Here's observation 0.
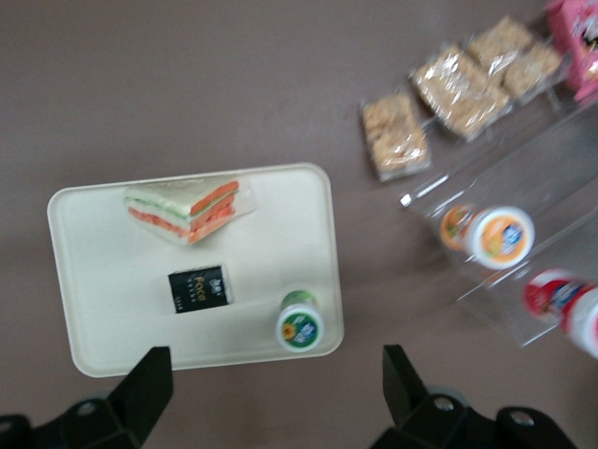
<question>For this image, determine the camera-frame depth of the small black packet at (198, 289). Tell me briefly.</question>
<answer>About 47.5 cm.</answer>
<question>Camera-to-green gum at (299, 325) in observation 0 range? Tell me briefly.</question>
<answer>About 41.7 cm.</answer>
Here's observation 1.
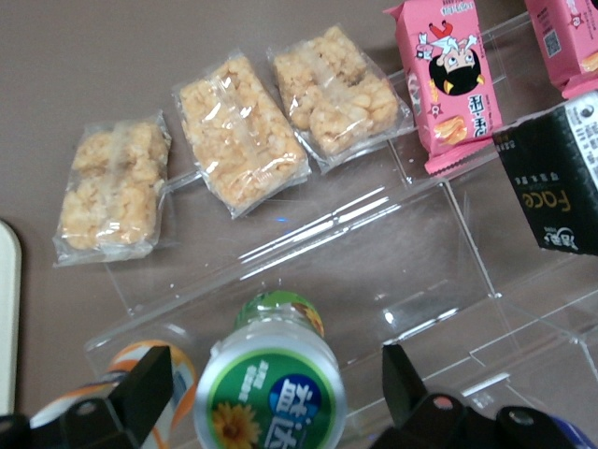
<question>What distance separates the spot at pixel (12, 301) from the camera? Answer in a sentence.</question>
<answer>It's 28.6 cm away.</answer>
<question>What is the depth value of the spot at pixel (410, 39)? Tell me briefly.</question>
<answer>Roughly 23.1 cm.</answer>
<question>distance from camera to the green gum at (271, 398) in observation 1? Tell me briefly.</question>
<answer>Looks like 12.6 cm.</answer>
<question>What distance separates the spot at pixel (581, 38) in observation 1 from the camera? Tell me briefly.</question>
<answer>About 23.3 cm from the camera.</answer>
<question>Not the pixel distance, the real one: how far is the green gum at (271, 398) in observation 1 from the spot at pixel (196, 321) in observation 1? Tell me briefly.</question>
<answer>18.7 cm</answer>
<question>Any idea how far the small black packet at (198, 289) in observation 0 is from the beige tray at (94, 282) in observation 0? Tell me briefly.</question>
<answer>About 15.7 cm.</answer>
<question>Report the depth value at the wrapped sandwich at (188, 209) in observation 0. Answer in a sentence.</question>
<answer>Its depth is about 39.1 cm.</answer>
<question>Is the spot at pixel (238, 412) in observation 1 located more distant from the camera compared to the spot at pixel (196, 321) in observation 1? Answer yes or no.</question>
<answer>no</answer>
